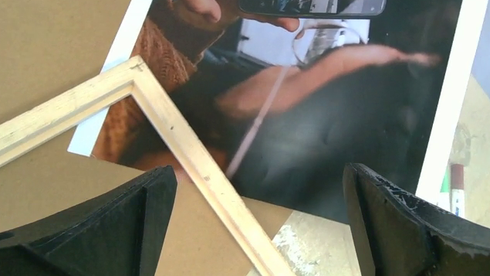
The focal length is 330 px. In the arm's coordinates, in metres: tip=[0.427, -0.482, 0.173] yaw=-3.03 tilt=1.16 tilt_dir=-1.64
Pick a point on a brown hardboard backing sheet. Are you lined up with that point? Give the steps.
Brown hardboard backing sheet: pixel (30, 30)
Going straight down, the gripper lands at: (203, 191)
Gap right in the image ≈ -0.142 m
Gap up in the image ≈ 0.119 m
Image right, in the arm's axes = (cos(yaw), sin(yaw)) = (cos(-3.03), sin(-3.03)) = (-0.994, -0.111)
Image up, in the arm's axes = (-sin(yaw), cos(yaw)) = (0.111, -0.994)
Move = gap right · image right + gap up · image up = -0.142 · (-0.994, -0.111) + 0.119 · (0.111, -0.994) = (0.154, -0.103) m
Goal = tip + move = (0.427, -0.482) + (0.154, -0.103) = (0.581, -0.585) m
Length of the move = √(0.154² + (-0.103)²) = 0.185 m
Lined up (within 0.02 m)? 0.185 ≥ 0.02, so no
